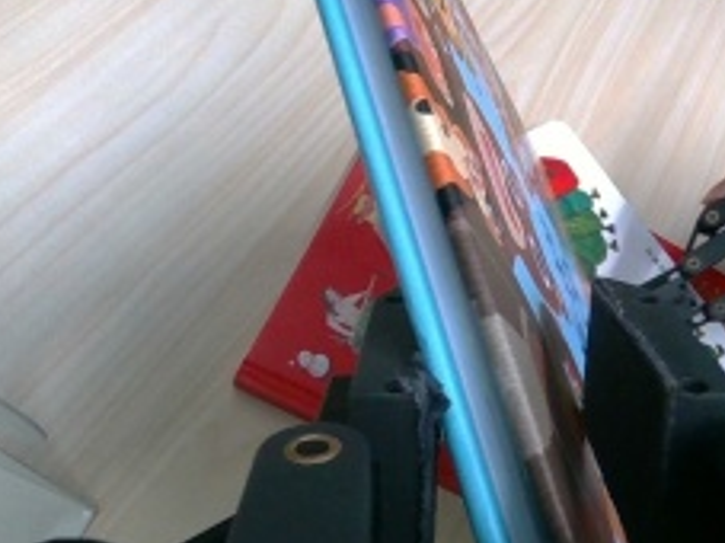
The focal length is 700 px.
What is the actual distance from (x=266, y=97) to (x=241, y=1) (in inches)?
2.31

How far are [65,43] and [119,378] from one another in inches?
6.21

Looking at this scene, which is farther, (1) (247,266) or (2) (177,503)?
(1) (247,266)

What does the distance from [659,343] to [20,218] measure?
0.275 meters

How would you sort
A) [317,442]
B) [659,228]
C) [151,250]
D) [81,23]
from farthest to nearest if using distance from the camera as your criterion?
[659,228]
[81,23]
[151,250]
[317,442]

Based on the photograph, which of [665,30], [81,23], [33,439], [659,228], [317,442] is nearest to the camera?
[317,442]

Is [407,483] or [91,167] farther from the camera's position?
[91,167]

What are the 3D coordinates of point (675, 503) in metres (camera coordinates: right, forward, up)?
(0.034, 0.072, -0.026)

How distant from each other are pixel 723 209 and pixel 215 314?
0.221 meters

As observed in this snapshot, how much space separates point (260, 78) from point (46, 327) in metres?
0.153

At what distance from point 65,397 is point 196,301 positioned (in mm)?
60

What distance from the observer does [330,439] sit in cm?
7.2

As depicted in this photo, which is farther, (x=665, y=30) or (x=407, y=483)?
(x=665, y=30)

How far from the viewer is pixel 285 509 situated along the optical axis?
62mm

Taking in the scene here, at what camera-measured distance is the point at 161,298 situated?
0.969ft

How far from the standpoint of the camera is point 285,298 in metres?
0.297

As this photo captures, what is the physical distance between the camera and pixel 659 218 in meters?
0.384

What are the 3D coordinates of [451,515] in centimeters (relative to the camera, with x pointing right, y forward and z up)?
(3.8, 28.8, -10.3)

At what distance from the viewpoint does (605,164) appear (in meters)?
0.390

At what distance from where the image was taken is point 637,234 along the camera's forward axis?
344 mm

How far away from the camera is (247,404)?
287mm

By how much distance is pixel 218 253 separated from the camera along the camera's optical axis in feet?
1.015

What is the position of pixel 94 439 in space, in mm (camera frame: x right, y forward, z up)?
(-98, 268, -62)
